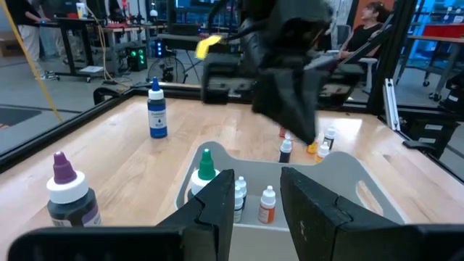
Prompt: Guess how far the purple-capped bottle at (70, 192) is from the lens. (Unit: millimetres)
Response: Around 182 mm.

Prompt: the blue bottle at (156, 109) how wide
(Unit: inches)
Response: Around 1.3 in.

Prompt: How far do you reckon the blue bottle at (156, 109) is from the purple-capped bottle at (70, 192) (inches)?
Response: Around 10.6 in.

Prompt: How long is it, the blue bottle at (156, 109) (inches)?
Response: Around 4.6 in.

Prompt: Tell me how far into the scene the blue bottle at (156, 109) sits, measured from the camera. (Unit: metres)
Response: Around 0.437 m.

